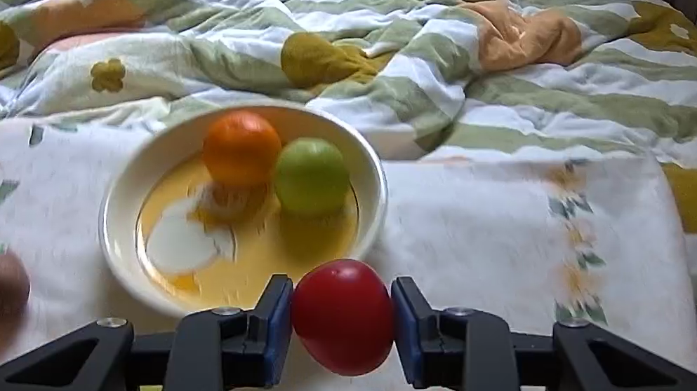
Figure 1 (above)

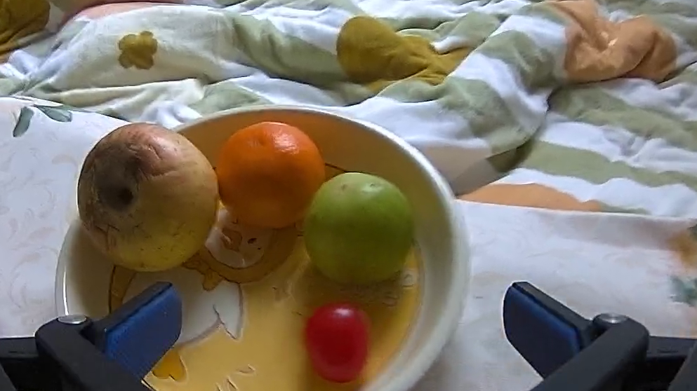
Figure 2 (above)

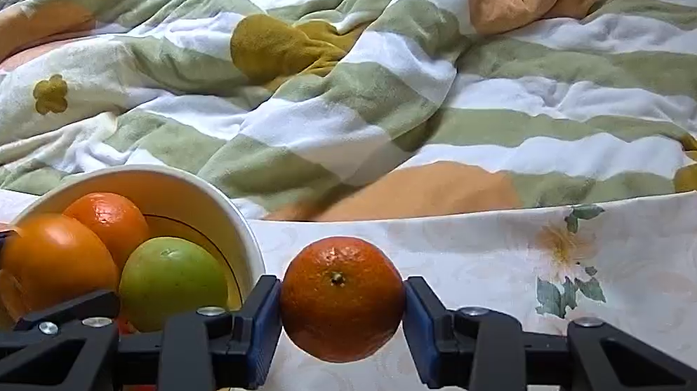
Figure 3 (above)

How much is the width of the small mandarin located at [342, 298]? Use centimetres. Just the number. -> 3.1
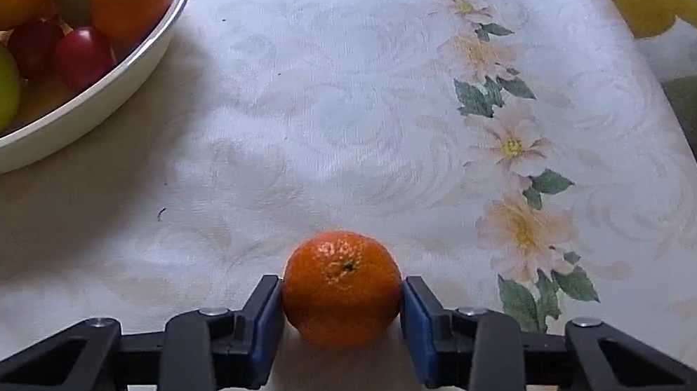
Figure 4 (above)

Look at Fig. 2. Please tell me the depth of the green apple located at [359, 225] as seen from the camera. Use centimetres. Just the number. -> 22.9
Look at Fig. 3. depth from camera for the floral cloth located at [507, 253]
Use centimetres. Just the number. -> 26.3
